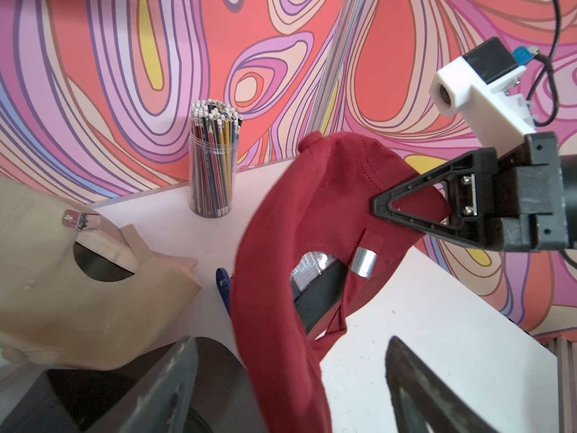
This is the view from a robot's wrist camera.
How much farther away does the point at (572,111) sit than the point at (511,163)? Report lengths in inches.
Just about 9.3 in.
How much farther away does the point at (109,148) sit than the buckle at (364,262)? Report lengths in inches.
Just about 9.4 in.
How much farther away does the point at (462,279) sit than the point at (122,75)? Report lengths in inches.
Just about 8.3 in.
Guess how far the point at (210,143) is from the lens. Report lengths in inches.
Estimated at 15.2 in.
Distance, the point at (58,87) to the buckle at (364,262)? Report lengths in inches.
Around 18.4 in.
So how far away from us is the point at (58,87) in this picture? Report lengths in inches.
The camera is 13.5 in from the point at (58,87).
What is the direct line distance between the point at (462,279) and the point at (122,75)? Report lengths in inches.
They're about 31.8 in apart.
